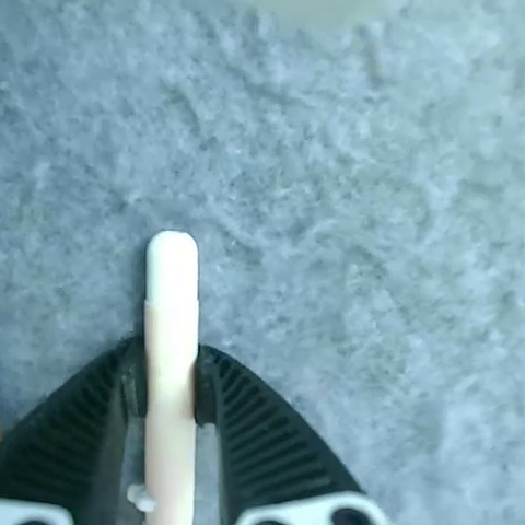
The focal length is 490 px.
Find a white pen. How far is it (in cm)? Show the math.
Position in the image: (170, 307)
Edges: (148, 377), (193, 377)
Apparent size = 193 - 148 = 45 px
Real size ≈ 1.1 cm
Depth = focal length * real size / apparent size = 490 * 1.1 / 45 = 12.0 cm
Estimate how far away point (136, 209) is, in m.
0.121
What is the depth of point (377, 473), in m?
0.144
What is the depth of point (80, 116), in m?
0.115
